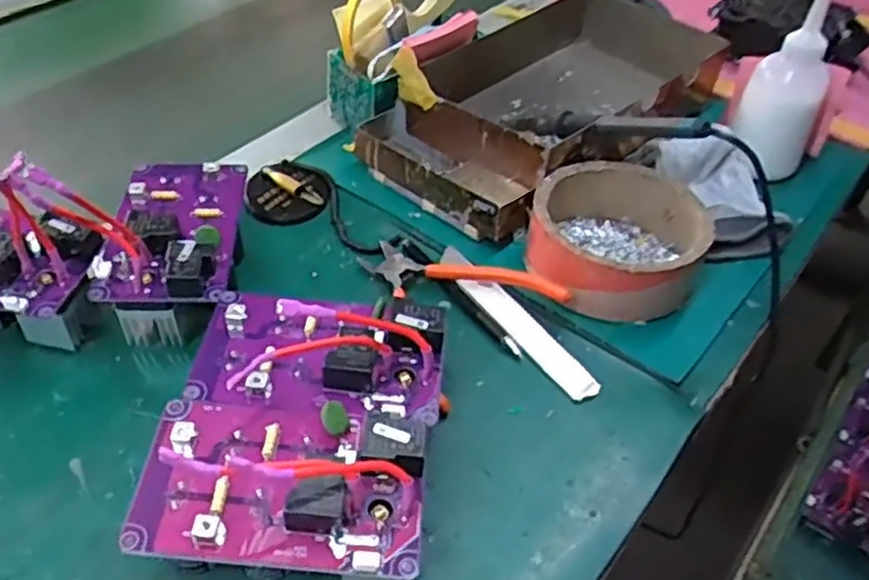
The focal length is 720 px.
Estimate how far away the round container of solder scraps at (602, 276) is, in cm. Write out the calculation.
Edges: (526, 239), (714, 239)
True size ≈ 13.7 cm
Apparent size = 714 - 526 = 188 px
Distance from the camera = focal length × true size / apparent size = 720 × 13.7 / 188 = 52.5 cm
